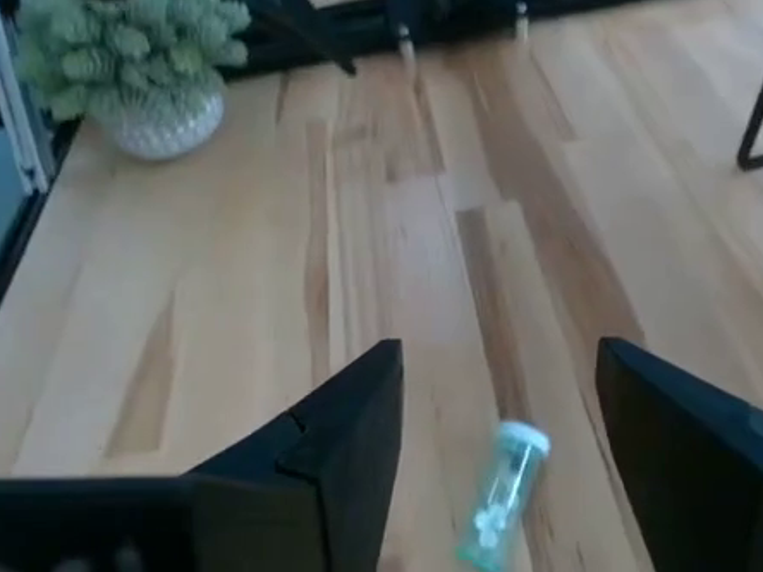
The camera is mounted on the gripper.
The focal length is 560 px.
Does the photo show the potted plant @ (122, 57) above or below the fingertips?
Above
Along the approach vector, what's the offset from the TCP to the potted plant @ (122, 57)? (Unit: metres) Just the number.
0.296
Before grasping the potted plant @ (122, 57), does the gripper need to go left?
Yes
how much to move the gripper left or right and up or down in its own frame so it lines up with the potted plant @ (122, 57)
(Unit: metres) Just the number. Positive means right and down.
(-0.233, -0.056)
